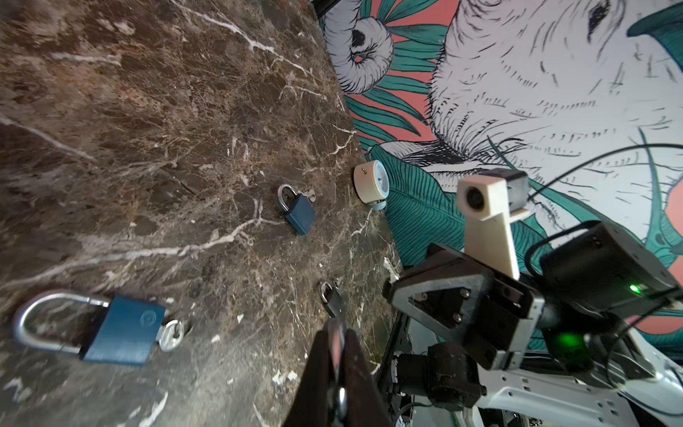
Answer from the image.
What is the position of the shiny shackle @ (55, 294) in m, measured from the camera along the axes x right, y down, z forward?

-0.171, 0.051, 0.147

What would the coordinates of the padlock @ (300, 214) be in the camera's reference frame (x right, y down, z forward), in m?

-0.049, 0.011, 0.338

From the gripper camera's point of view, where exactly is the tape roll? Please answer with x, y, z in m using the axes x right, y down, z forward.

0.078, -0.054, 0.507

